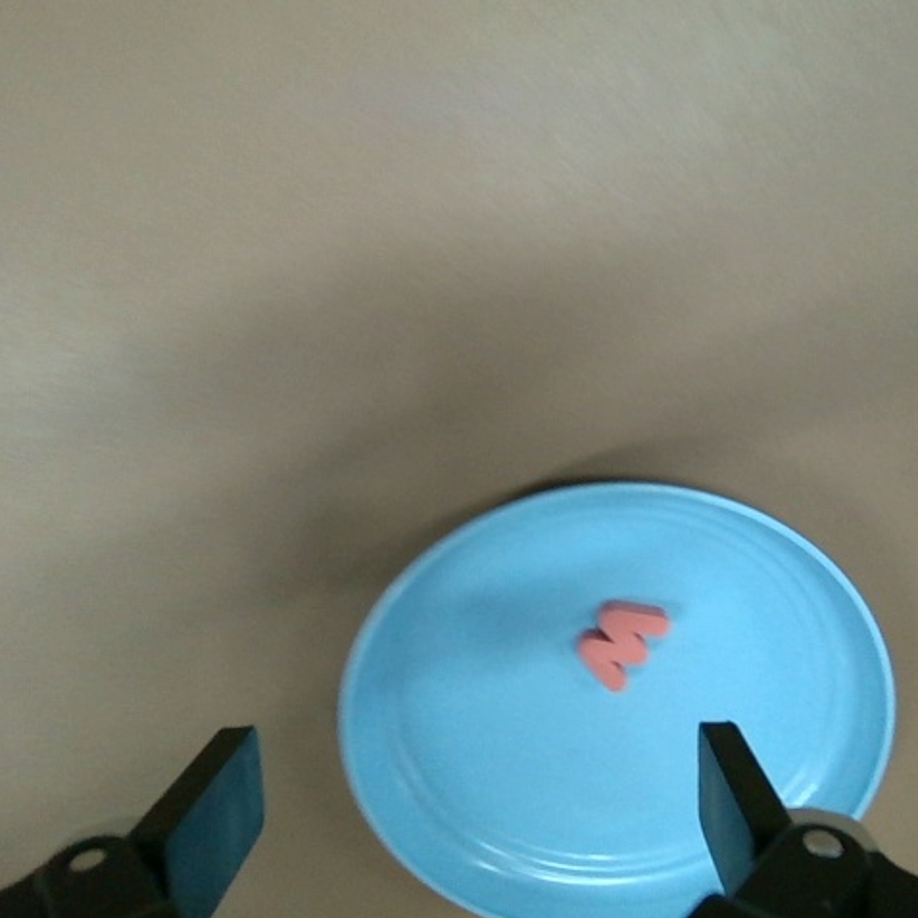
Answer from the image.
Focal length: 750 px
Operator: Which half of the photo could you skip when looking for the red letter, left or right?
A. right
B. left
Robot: B
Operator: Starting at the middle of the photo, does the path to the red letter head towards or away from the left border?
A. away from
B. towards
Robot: A
